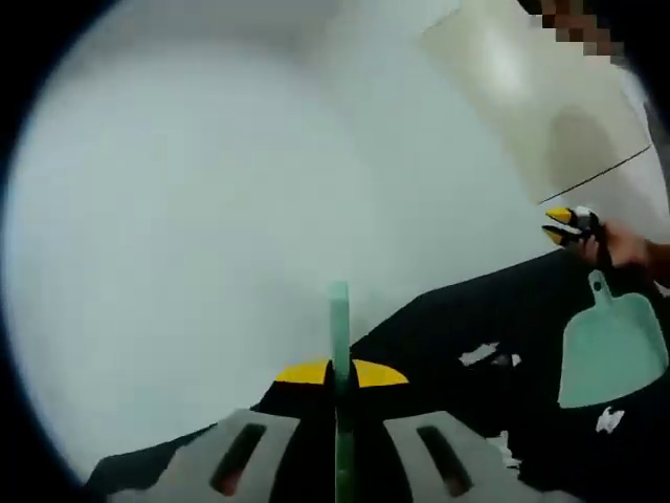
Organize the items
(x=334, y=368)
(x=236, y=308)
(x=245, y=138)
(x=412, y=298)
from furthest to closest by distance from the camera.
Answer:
(x=412, y=298) > (x=245, y=138) > (x=236, y=308) > (x=334, y=368)

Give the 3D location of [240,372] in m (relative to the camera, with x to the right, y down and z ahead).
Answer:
(-0.219, 0.245, 0.395)

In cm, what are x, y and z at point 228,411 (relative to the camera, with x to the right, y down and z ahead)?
(-24.3, 32.7, 34.5)

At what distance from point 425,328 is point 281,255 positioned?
39.3 cm

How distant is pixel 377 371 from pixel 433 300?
24.95 inches

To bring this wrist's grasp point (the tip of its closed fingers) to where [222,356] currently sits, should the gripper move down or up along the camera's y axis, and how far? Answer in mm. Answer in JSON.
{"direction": "down", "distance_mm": 156}

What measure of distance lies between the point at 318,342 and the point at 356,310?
0.155 metres

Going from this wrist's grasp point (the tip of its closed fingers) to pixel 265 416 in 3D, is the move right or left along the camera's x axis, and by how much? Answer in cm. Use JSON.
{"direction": "left", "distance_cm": 2.2}

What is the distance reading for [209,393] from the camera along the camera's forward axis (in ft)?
1.106

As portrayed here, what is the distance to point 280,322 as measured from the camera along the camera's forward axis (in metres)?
0.490

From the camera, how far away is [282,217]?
0.575 meters

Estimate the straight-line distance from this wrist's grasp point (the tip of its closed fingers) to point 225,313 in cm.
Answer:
39.1

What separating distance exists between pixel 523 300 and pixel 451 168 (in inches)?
19.80

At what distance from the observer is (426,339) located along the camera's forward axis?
412 mm

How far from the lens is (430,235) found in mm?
776

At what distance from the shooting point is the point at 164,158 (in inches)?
15.59

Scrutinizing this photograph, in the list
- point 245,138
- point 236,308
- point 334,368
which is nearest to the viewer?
point 334,368

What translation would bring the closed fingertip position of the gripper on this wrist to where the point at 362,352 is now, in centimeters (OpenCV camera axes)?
(5.2, 17.4, 37.1)

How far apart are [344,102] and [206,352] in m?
1.113

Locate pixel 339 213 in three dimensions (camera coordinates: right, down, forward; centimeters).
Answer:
(-0.7, -14.6, 70.6)

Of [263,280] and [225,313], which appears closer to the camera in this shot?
[225,313]

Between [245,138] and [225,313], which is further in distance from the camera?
[245,138]

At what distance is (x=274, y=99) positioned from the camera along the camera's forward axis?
27.05 inches

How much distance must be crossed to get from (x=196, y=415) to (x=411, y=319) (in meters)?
0.596

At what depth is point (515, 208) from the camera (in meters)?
0.513

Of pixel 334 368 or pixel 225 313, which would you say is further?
pixel 225 313

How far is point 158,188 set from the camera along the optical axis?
378 millimetres
